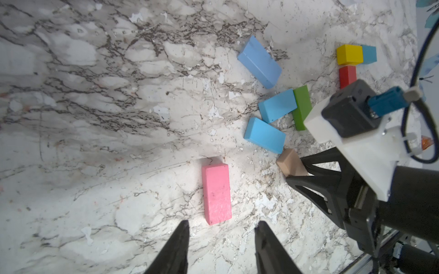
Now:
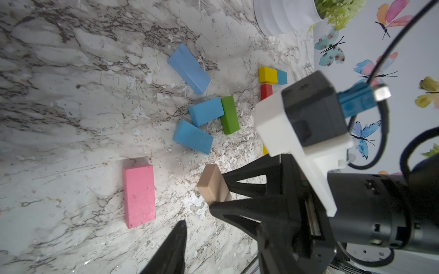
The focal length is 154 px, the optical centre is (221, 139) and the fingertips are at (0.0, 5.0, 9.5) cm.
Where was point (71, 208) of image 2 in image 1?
[165, 201]
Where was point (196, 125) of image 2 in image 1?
[267, 122]
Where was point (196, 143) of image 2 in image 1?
[267, 141]
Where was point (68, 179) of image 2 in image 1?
[163, 175]
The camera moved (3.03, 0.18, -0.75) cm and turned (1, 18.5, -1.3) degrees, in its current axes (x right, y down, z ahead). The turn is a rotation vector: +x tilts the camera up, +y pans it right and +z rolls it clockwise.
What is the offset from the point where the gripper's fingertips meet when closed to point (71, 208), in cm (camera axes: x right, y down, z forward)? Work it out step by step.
Match in image 1: (165, 201)
Lens distortion: small
Without the rotation = (165, 201) rotated by (-1, -18.5, 1.3) degrees = (96, 215)
Shift in x = 96 − 71 = 25 px
Pixels from centre = 96 − 221 = -125 px
Depth = (focal length × move right − pixels from centre × move ahead) ÷ shift = (154 × 3.03 − (-125) × (-0.75)) ÷ 25 = (466.62 − 93.75) ÷ 25 = 372.87 ÷ 25 = 14.9 cm
Right of the camera ≈ -14.6 cm
Down from the camera ≈ 6.3 cm
Offset = (right, down, depth) − fingertips = (-14.6, 6.3, 14.9) − (0.0, 5.0, 9.5) = (-14.6, 1.3, 5.4) cm
Between the fingers? no
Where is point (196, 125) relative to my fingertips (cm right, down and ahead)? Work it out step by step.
Match in image 1: (267, 122)
Lens distortion: small
Without the rotation = (267, 122) rotated by (-1, -18.5, 1.3) degrees = (216, 126)
Shift in x = 216 − 196 = 20 px
Pixels from centre = 216 − 221 = -5 px
Depth = (focal length × move right − pixels from centre × move ahead) ÷ shift = (154 × 3.03 − (-5) × (-0.75)) ÷ 20 = (466.62 − 3.75) ÷ 20 = 462.87 ÷ 20 = 23.1 cm
Right of the camera = (x − centre x) × depth ÷ focal length = (196 − 221) × 23.1 ÷ 154 = -3.8 cm
Down from the camera = (y − centre y) × depth ÷ focal length = (125 − 139) × 23.1 ÷ 154 = -2.1 cm
Offset = (right, down, depth) − fingertips = (-3.8, -2.1, 23.1) − (0.0, 5.0, 9.5) = (-3.8, -7.1, 13.6) cm
Between the fingers? no
